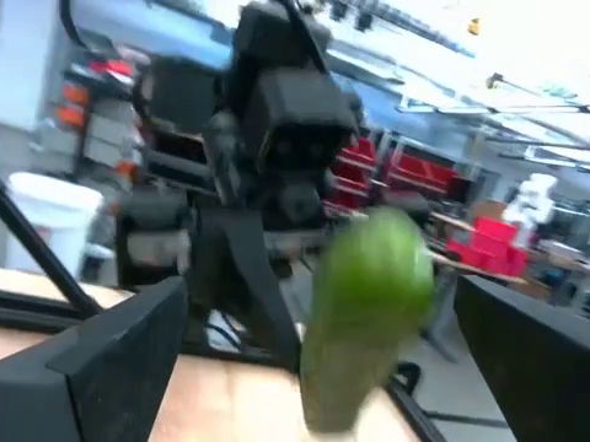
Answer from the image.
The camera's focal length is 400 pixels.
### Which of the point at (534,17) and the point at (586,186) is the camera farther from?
The point at (586,186).

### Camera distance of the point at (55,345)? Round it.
7 cm.

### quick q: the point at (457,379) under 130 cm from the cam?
No.

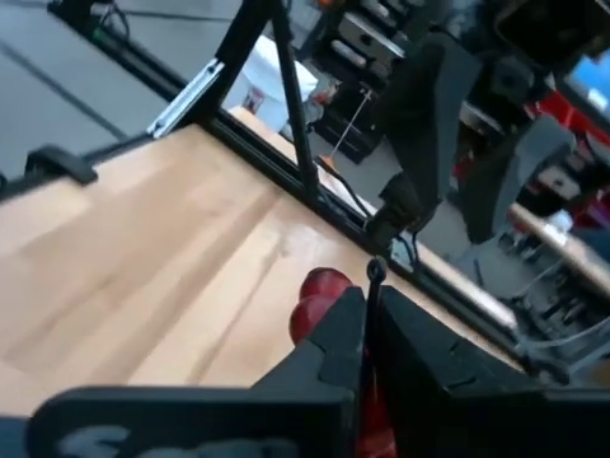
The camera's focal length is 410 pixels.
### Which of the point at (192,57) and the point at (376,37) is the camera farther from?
The point at (192,57).

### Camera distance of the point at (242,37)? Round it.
60 cm.

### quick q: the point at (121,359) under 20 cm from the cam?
No.

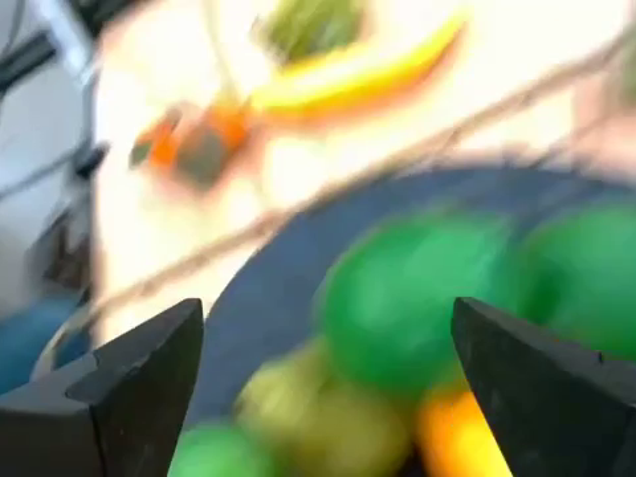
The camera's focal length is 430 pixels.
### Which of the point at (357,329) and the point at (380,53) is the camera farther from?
The point at (380,53).

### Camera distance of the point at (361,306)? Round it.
15 cm.

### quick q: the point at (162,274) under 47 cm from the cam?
Yes.

